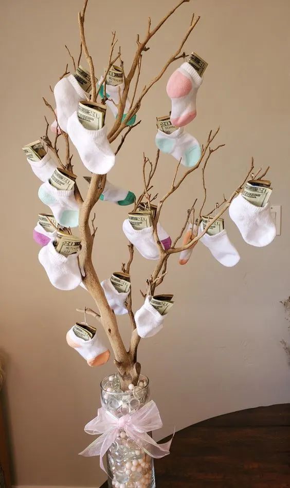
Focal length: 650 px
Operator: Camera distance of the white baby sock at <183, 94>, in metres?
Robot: Roughly 1.222m from the viewpoint.
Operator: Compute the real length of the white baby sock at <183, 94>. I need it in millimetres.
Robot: Roughly 123mm at its longest.
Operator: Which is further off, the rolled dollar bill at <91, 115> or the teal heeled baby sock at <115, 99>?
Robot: My answer is the teal heeled baby sock.
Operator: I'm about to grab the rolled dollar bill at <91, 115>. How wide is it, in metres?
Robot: Looks like 0.059m.
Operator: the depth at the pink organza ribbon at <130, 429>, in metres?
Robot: It's roughly 1.300m from the lens.
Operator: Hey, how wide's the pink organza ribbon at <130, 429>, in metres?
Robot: Close to 0.152m.
